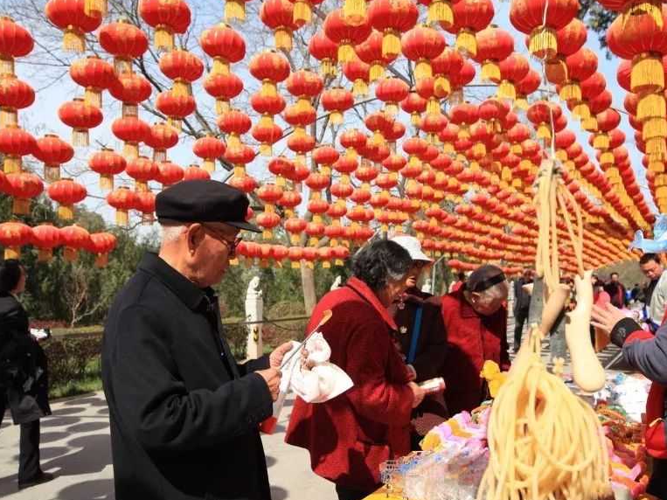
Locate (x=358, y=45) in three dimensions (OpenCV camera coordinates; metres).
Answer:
(0.25, -1.96, 5.34)

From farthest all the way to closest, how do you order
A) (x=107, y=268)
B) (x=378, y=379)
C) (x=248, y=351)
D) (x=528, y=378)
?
1. (x=107, y=268)
2. (x=248, y=351)
3. (x=378, y=379)
4. (x=528, y=378)

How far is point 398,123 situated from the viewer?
25.3 ft

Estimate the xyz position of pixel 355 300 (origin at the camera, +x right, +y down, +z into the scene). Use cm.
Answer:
(10, 22, 239)

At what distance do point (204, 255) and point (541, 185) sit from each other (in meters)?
0.95

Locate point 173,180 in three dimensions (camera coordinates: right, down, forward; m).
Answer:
(-2.10, -0.91, 7.39)

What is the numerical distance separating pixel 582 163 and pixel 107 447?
888cm

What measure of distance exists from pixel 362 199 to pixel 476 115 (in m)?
3.68

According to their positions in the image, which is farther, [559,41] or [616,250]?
[616,250]

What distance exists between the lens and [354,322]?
2308mm

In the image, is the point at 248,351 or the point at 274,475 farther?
the point at 248,351

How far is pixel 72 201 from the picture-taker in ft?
22.1

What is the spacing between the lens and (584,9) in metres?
14.2

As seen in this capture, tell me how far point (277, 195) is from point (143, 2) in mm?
4352

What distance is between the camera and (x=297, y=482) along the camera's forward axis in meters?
4.48

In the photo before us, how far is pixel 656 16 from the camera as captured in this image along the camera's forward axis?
334 centimetres

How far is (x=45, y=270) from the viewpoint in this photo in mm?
15328

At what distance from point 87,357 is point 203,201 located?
425 inches

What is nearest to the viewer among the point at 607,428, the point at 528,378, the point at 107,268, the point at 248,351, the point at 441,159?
the point at 528,378

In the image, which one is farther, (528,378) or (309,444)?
(309,444)

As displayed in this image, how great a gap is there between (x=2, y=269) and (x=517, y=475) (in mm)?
4196

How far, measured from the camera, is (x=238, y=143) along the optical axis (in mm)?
7209

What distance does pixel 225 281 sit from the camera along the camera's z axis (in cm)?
2107
